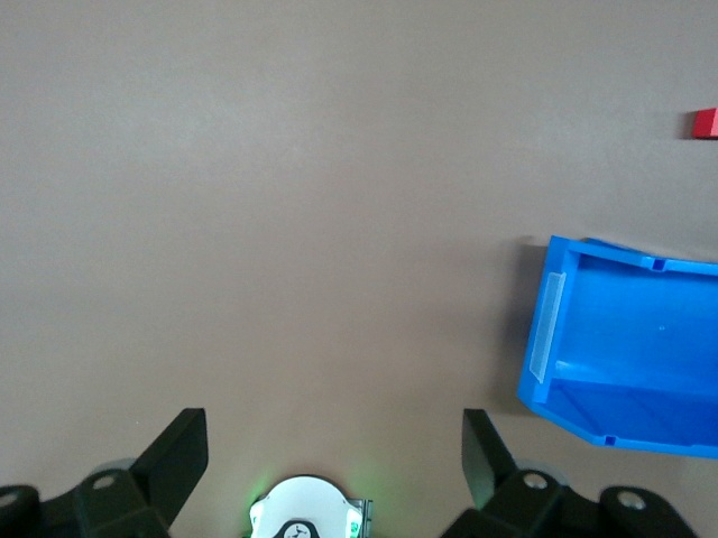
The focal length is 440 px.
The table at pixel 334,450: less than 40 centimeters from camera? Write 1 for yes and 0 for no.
0
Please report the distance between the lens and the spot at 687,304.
The spot at 687,304 sits about 63.1 centimeters away.
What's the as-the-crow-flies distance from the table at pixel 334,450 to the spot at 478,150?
Roughly 50.2 centimeters in a straight line.
